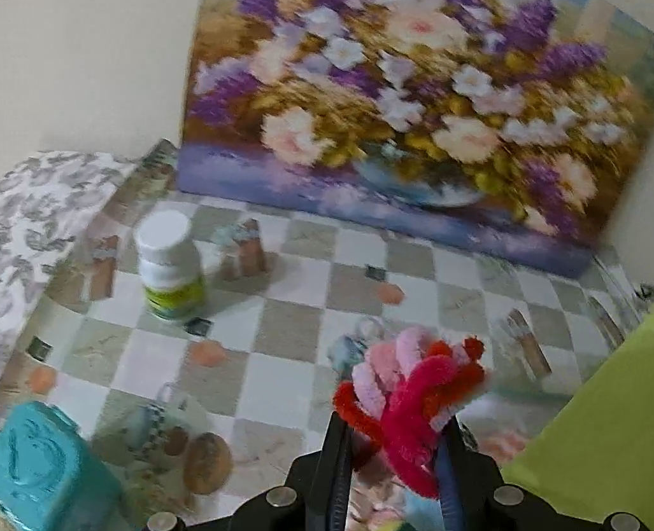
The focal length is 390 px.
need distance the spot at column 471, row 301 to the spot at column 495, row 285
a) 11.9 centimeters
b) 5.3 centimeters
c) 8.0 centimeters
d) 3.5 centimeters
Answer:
b
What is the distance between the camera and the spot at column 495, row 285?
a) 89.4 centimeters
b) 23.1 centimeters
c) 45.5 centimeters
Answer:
c
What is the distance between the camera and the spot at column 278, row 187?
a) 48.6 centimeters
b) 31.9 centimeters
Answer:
a
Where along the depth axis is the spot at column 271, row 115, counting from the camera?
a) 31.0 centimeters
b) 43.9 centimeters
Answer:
b
